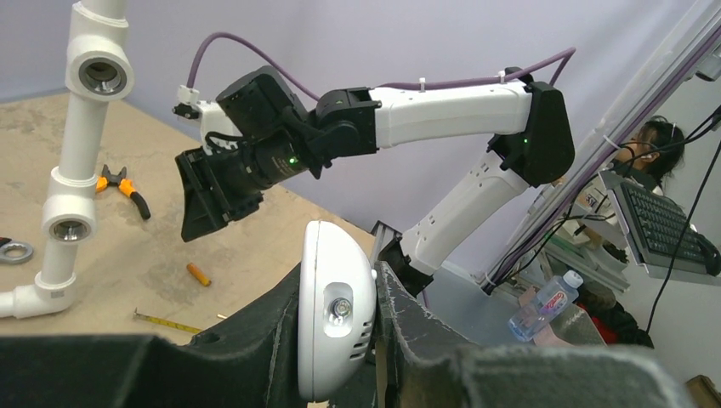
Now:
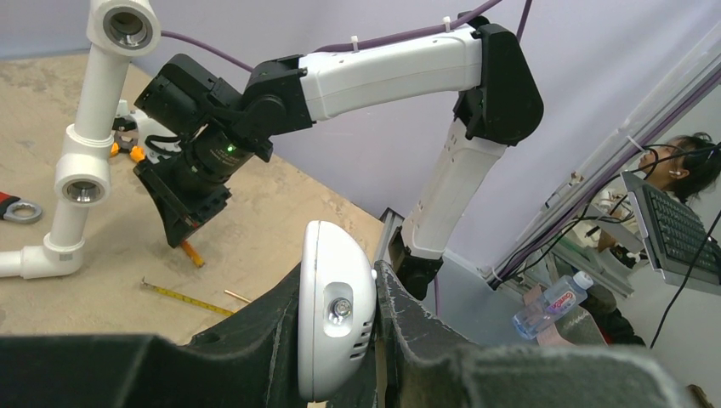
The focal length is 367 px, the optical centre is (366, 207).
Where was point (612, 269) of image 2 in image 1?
[606, 264]
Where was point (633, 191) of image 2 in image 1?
[611, 189]
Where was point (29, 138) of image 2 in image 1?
[18, 179]
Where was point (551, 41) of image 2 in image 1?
[522, 49]
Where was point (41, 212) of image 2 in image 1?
[32, 251]
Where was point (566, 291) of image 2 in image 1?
[557, 292]
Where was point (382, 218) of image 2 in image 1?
[373, 232]
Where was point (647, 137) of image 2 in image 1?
[622, 135]
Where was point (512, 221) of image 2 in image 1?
[501, 225]
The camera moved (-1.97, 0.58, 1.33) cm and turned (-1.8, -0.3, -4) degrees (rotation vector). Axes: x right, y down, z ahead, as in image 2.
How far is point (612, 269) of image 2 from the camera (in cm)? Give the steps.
In image 1: (606, 264)
Lens distortion: small
With the camera's turn undone = (606, 264) rotated by (1.8, 0.3, 4) degrees = (603, 269)
Shift in x = 603 − 612 = -9 px, too small to triangulate
Depth ≈ 127.5 cm
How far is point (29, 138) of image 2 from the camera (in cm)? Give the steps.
In image 1: (18, 179)
Lens distortion: small
With the camera's turn undone = (18, 179) rotated by (1.8, 0.3, 4) degrees = (23, 143)
Shift in x = 23 − 29 = -6 px, too small to triangulate
Depth ≈ 50.4 cm
